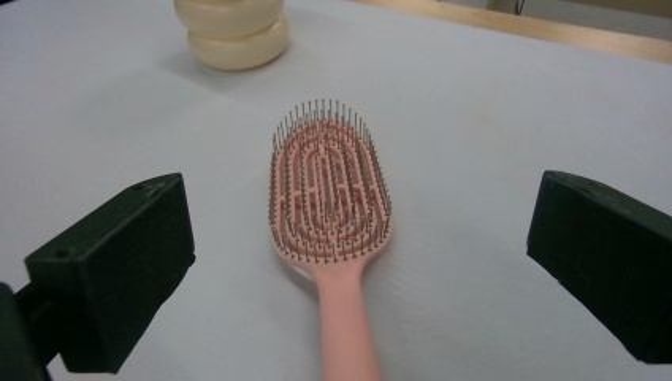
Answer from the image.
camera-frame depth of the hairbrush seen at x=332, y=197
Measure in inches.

It's roughly 8.4 inches from the lens.

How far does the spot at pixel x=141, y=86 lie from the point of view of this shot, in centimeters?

The depth is 32.9 centimeters.

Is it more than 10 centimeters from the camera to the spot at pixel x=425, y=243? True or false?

true

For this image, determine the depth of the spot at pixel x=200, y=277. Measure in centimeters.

Around 19.4 centimeters.

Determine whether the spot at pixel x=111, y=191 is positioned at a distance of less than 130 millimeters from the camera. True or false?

false

